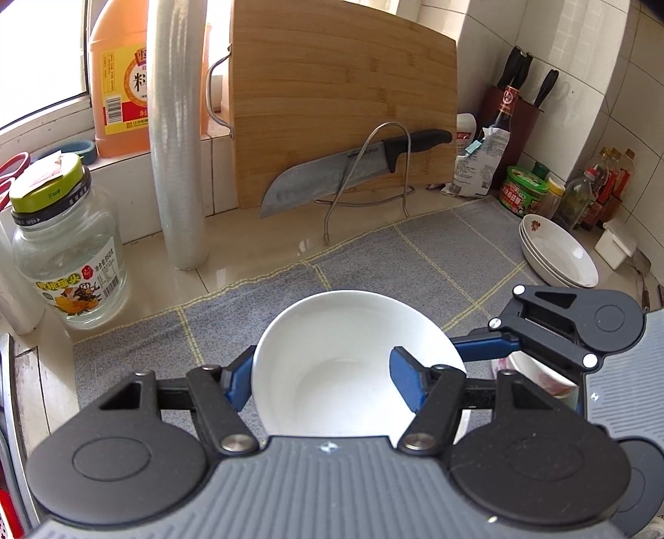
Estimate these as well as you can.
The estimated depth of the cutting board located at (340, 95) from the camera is 31 cm.
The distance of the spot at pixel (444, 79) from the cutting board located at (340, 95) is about 20 cm.
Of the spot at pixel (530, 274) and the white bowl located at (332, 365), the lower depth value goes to the white bowl located at (332, 365).
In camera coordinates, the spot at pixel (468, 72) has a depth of 47 cm.
